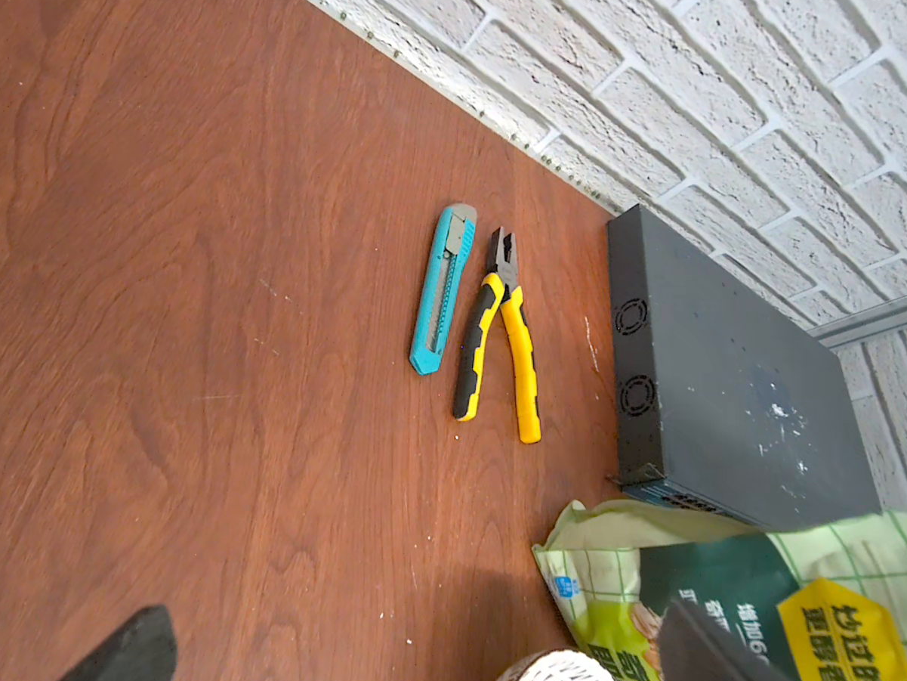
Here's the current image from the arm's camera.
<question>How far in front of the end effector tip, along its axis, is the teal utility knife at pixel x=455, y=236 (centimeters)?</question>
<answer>I'd say 33.8 centimeters.</answer>
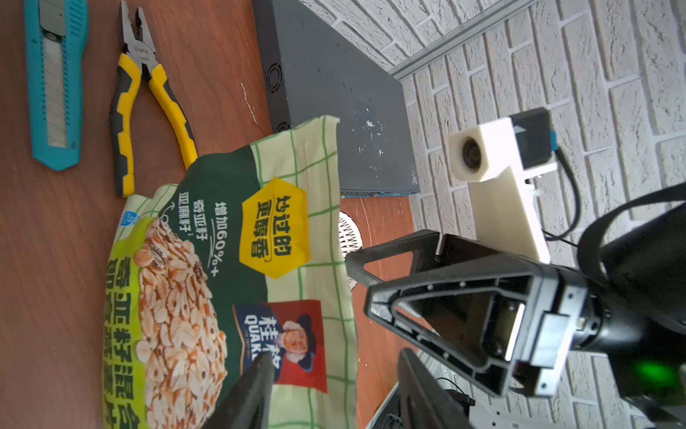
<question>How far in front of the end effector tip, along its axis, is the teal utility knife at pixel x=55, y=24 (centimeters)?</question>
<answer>I'd say 17.5 centimeters.</answer>
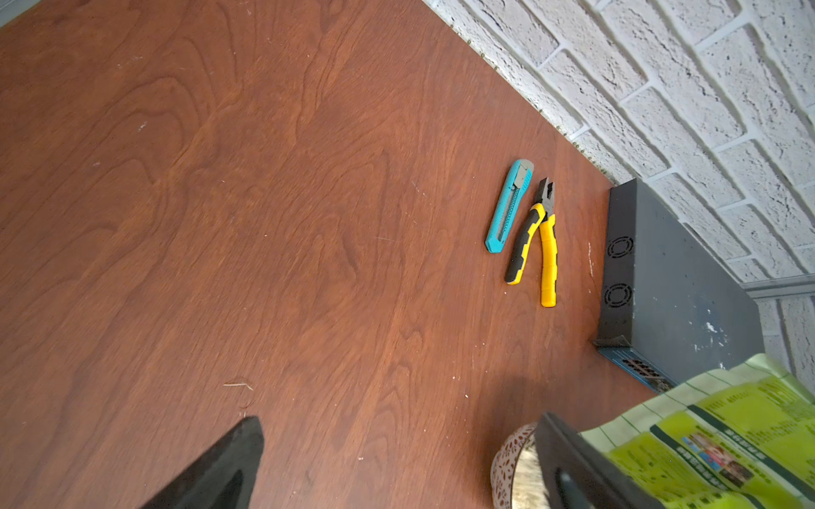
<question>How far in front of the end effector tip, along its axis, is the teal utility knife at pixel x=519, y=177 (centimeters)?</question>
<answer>I'd say 33.2 centimeters.</answer>
